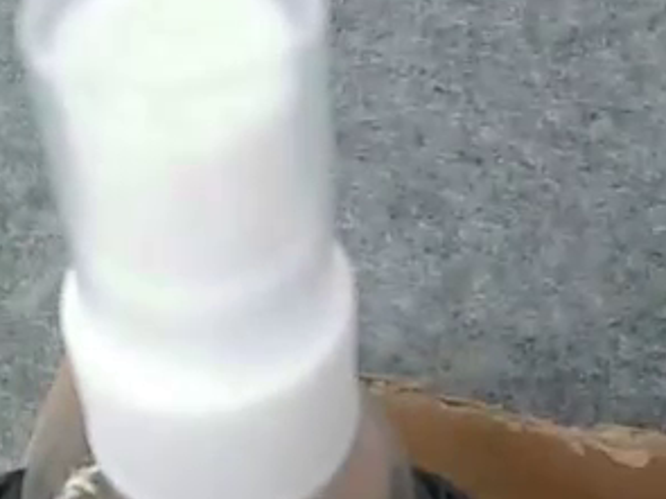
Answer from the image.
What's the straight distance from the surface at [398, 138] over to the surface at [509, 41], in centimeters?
Looks like 4.5 centimeters.
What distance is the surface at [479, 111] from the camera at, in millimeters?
It's roughly 265 millimeters from the lens.
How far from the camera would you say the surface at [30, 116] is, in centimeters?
27.1 centimeters.
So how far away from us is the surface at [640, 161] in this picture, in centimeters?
Looks like 25.3 centimeters.
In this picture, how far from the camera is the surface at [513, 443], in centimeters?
Close to 15.8 centimeters.
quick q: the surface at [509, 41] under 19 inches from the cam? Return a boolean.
true
